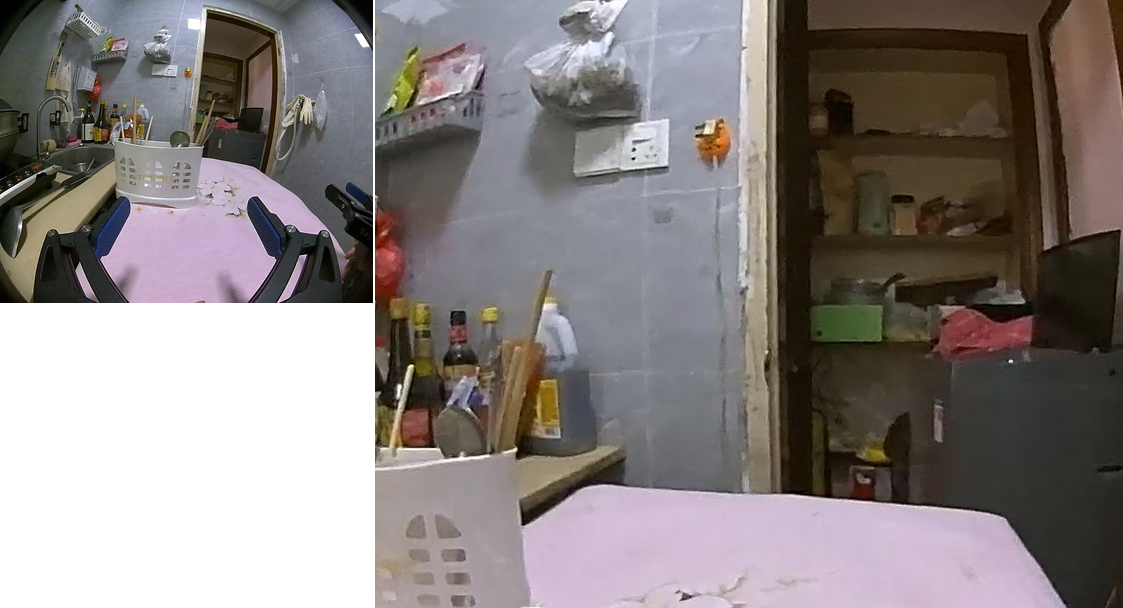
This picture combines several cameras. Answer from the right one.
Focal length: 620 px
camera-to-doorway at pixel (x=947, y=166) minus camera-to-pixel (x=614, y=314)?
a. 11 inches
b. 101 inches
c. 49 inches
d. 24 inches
c
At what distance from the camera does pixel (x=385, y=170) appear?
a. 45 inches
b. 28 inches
a
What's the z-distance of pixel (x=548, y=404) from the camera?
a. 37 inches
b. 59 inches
a
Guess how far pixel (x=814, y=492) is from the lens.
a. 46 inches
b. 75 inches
b
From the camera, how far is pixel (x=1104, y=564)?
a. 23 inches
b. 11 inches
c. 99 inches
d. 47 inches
d
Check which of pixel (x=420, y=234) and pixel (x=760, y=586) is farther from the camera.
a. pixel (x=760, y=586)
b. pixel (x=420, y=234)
b
